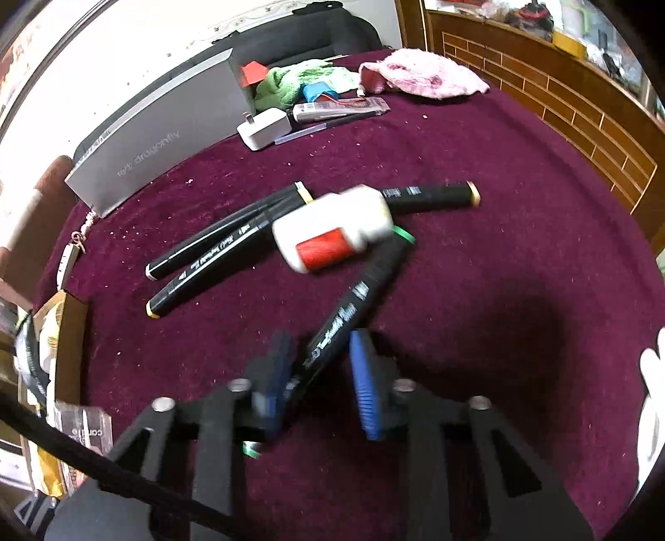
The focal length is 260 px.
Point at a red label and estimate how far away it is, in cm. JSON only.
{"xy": [332, 233], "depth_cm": 13.4}
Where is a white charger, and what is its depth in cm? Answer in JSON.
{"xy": [266, 129], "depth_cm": 22.2}
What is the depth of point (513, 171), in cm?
15.3
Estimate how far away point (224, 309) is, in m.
0.15
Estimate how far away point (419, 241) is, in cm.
14.5
